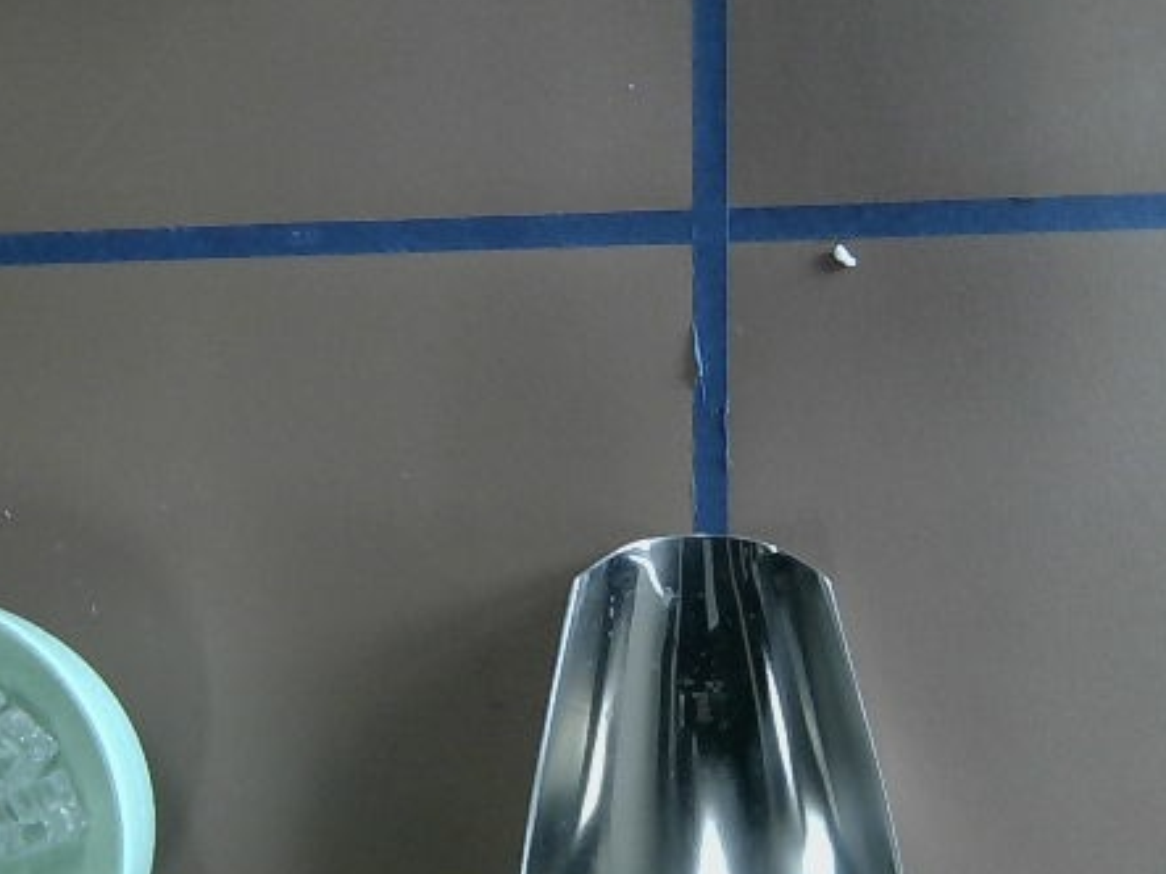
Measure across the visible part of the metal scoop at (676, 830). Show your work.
Physical size ≈ 9.5 cm
Endpoints: (527, 830), (890, 830)
Apparent size = 890 - 527 = 363 px
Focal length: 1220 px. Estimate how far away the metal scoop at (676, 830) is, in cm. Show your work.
Distance = focal length × physical size / apparent size = 1220 × 9.5 / 363 = 31.9 cm
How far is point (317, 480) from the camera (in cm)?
36.4
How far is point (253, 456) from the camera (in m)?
0.366
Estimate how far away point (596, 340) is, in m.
0.357
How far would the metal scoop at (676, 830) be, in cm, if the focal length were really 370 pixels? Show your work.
Distance = focal length × physical size / apparent size = 370 × 9.5 / 363 = 9.7 cm
